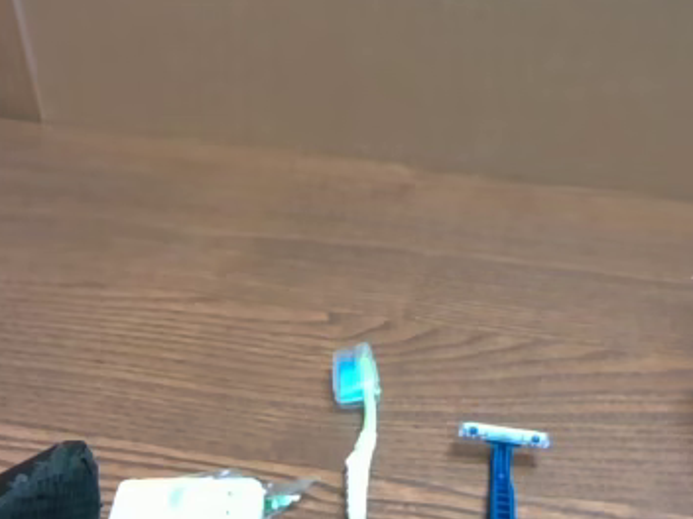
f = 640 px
find the forward offset of the blue razor at 504,437 from the fingertips along the gripper's pointing direction
Give it in inches. No need to be exact. -> 7
Checking alignment with the blue razor at 504,437: does the arm go left or right? -> right
Euclidean distance, fingertips → the green toothbrush at 357,378? Give it in inches. No need to be exact. -> 10
